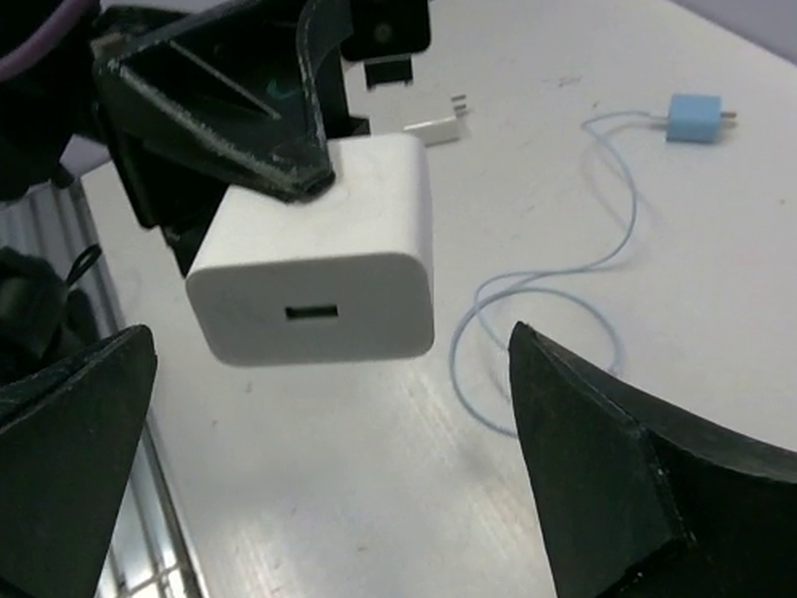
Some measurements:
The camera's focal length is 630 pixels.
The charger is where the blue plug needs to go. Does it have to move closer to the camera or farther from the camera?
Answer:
closer
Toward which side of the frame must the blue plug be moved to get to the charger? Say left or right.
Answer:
left
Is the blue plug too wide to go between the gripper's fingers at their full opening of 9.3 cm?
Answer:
no
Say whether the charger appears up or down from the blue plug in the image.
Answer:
down
